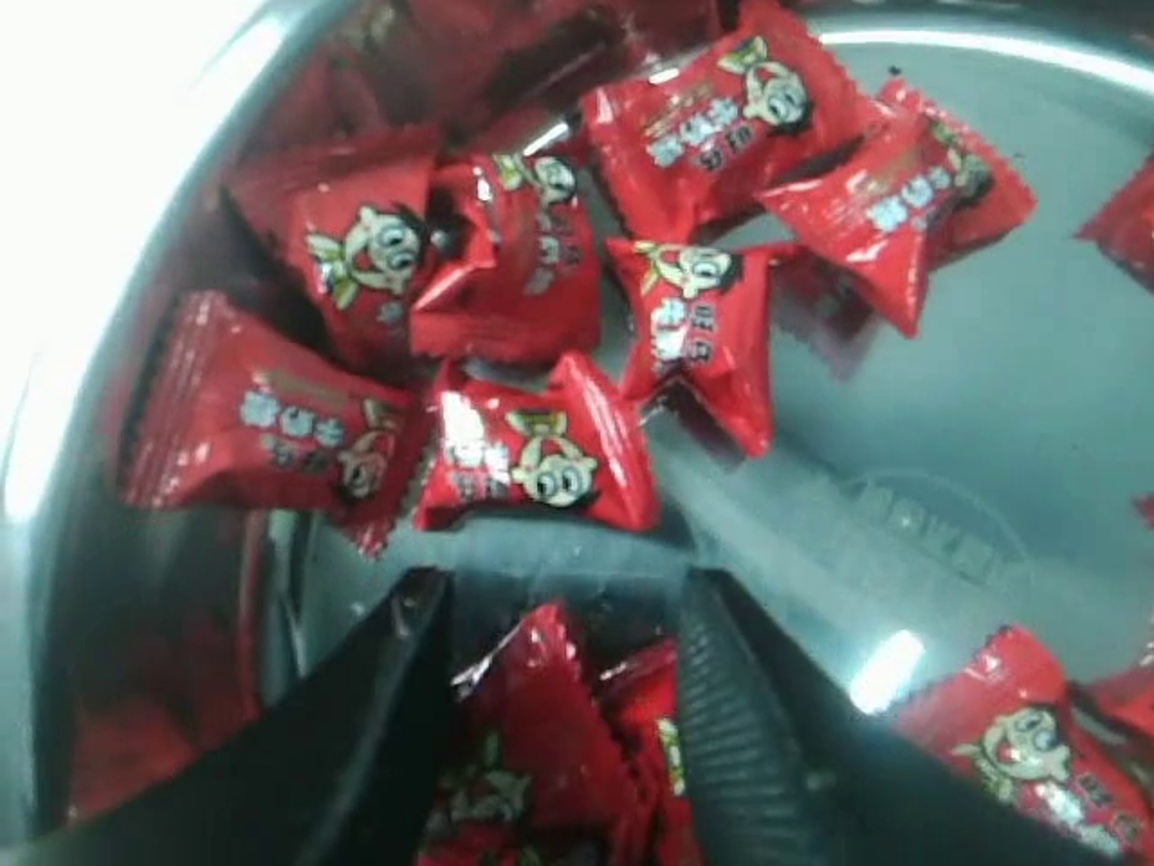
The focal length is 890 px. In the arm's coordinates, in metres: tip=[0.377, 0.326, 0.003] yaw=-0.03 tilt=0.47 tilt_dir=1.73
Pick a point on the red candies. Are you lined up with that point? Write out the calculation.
Red candies: pixel (541, 722)
Where the gripper would land: (570, 633)
Gap right in the image ≈ -0.004 m
Gap up in the image ≈ -0.011 m
Image right, in the arm's axes = (cos(yaw), sin(yaw)) = (cos(-0.03), sin(-0.03)) = (1.000, -0.030)
Image up, in the arm's axes = (-sin(yaw), cos(yaw)) = (0.030, 1.000)
Move = gap right * image right + gap up * image up = -0.004 * (1.000, -0.030) + (-0.011) * (0.030, 1.000) = (-0.004, -0.011) m
Target = tip + move = (0.377, 0.326) + (-0.004, -0.011) = (0.373, 0.315) m
Length of the move = sqrt((-0.004)^2 + (-0.011)^2) = 0.012 m
Lined up (within 0.02 m)? 0.012 < 0.02, so yes
